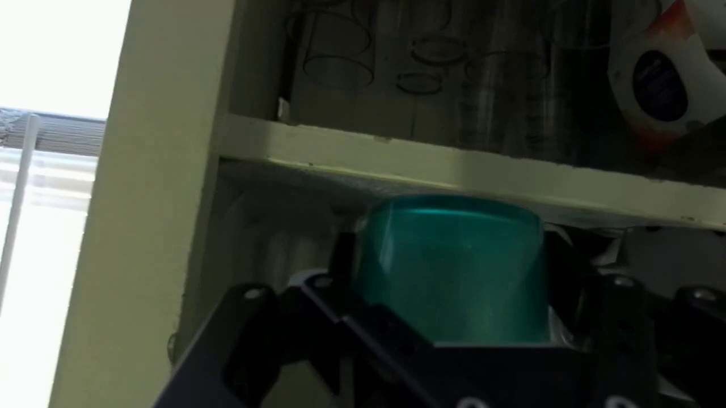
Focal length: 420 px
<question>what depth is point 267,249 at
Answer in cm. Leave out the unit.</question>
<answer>30.8</answer>
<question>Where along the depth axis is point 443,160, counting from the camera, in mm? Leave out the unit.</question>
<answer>223</answer>
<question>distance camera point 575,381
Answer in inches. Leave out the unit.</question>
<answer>3.3</answer>
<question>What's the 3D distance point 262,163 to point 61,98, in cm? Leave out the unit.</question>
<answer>44.5</answer>
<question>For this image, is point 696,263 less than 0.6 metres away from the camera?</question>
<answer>Yes.</answer>
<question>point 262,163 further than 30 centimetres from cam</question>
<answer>No.</answer>
